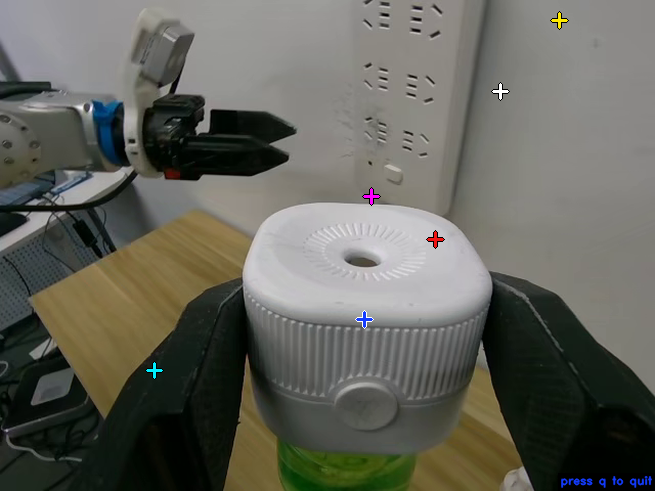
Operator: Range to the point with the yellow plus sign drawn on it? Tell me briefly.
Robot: I'd estimate 22.4 centimetres.
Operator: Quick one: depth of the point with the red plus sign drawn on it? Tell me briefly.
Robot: Depth: 10.6 centimetres.
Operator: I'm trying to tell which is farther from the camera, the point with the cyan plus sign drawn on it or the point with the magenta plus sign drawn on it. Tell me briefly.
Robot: The point with the magenta plus sign drawn on it is further away.
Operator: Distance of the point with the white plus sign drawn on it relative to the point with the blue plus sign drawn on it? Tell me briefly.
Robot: It's about 24.9 centimetres.
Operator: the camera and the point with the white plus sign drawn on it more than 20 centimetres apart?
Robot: yes
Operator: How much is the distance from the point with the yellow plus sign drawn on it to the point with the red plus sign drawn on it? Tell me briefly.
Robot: Close to 20.1 centimetres.
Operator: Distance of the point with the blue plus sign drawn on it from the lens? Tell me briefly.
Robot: Close to 7.4 centimetres.
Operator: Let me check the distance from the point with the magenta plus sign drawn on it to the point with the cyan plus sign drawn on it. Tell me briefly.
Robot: My estimate is 35.2 centimetres.
